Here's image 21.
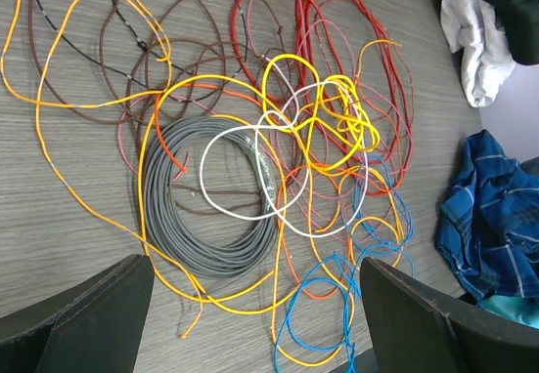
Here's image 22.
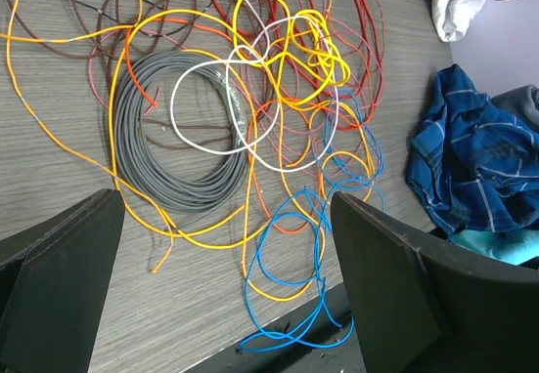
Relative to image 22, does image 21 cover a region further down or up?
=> up
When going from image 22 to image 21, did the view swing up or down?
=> up
